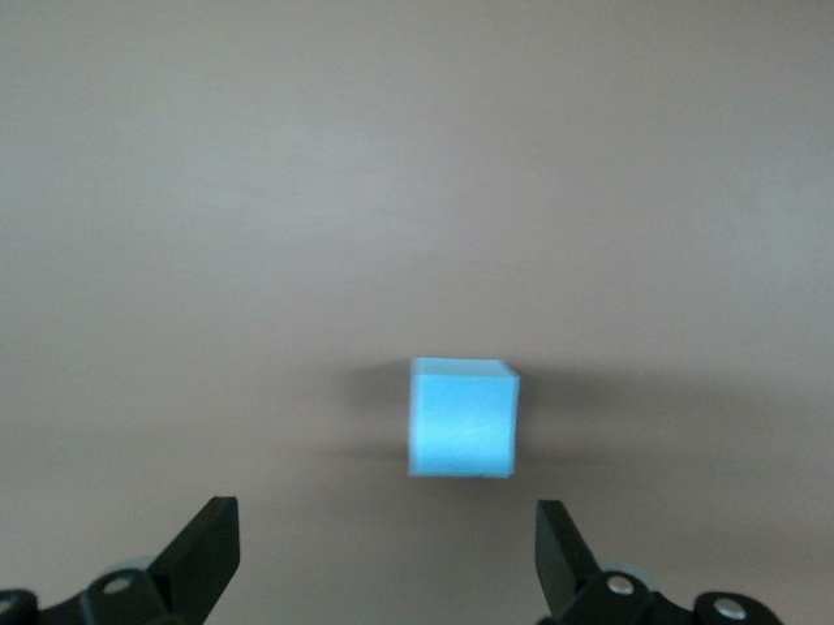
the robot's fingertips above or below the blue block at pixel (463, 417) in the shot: below
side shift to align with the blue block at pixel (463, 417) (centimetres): right by 3.4
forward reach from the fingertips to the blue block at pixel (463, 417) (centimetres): 12.1
